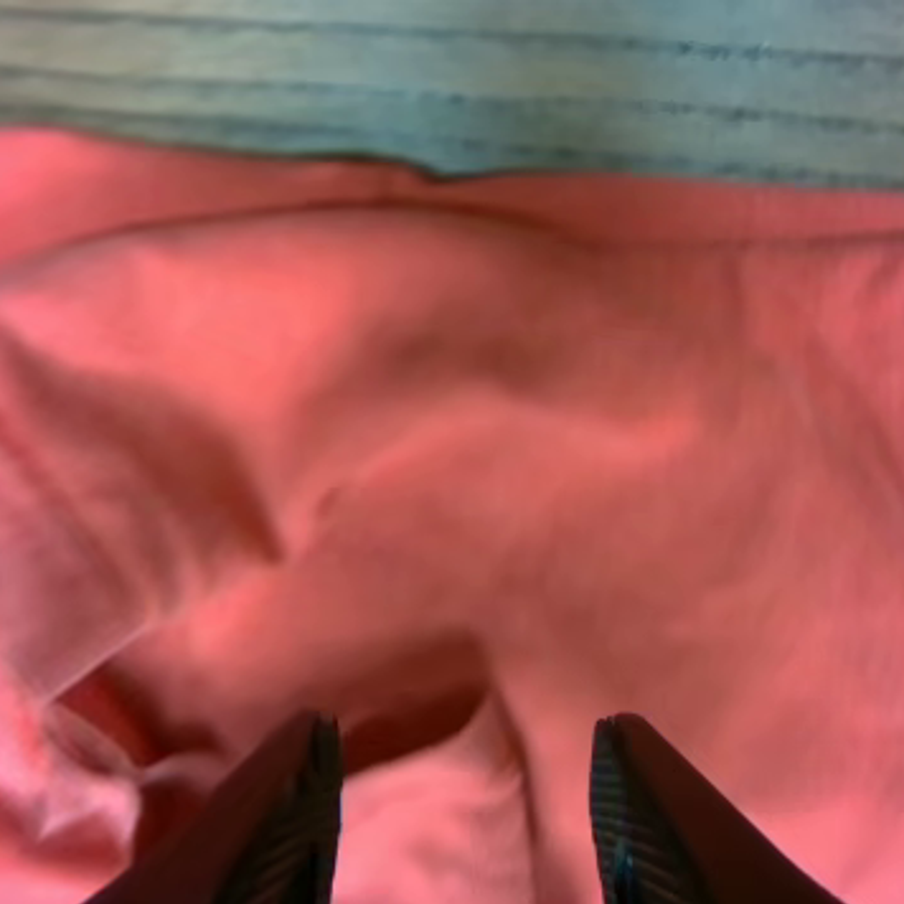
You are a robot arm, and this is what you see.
Aligning the claw with the fabric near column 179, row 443 in the gripper's frame takes 5.0 centimetres to the left and 1.2 centimetres up.
The approach-axis offset between the TCP and the fabric is 6.1 centimetres.
